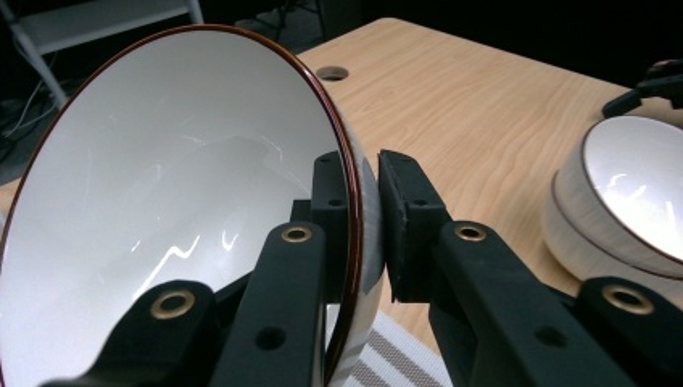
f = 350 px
- What's the range from the camera to the spot at [158, 215]?
- 0.177m
- How far from the spot at [421, 128] is the spot at [36, 171]?
- 0.367m
- Of the spot at [421, 128] and the spot at [36, 171], which lies nearer to the camera?
- the spot at [36, 171]
- For my depth test, please say which of the spot at [68, 328] and the spot at [561, 84] is the farther object.
- the spot at [561, 84]
- please estimate depth for the spot at [661, 73]
- 0.408m
- From the camera, how far is the spot at [190, 295]?
- 0.062m
